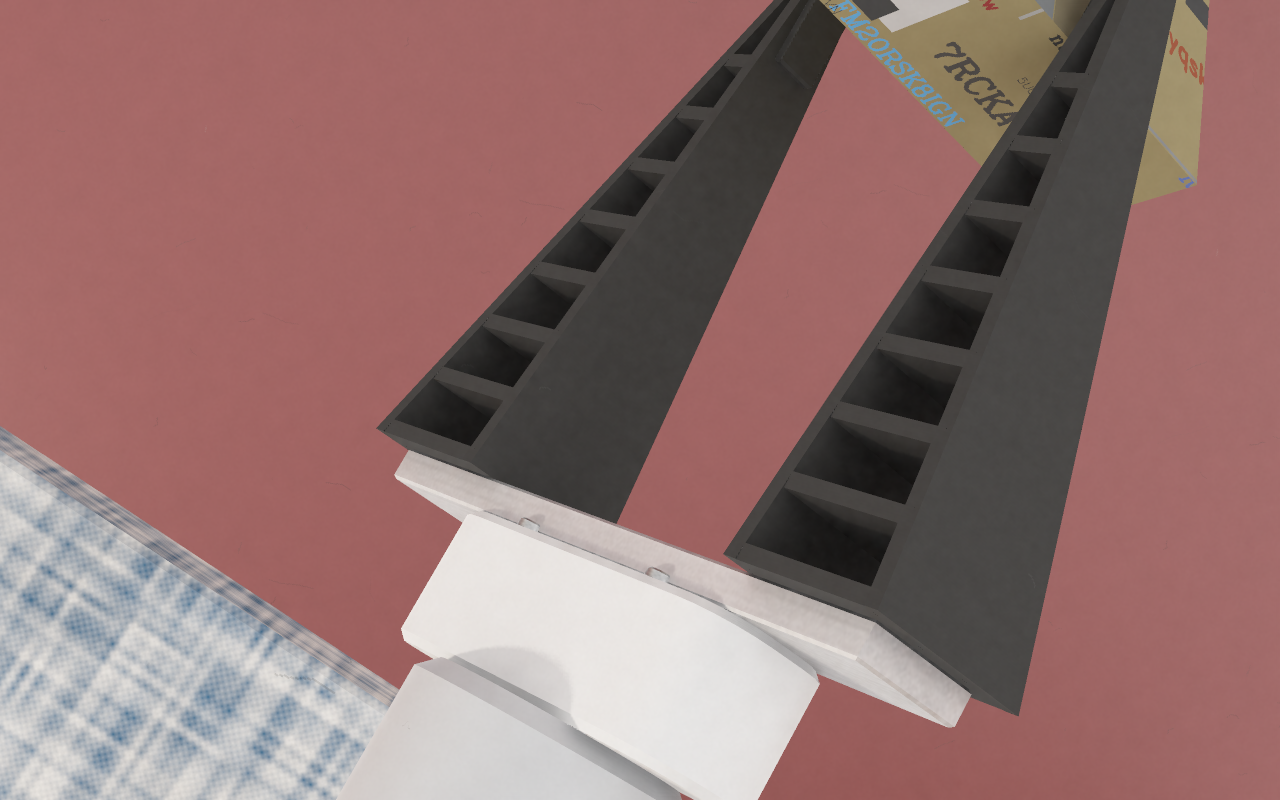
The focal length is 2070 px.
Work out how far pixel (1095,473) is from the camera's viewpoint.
1173 millimeters.

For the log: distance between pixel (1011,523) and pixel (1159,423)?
925 millimeters.

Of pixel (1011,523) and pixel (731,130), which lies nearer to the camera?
Pixel (1011,523).

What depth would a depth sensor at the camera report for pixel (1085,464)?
1173 millimeters.

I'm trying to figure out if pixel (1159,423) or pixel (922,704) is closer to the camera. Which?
Pixel (922,704).

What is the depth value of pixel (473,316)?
1172 millimeters.

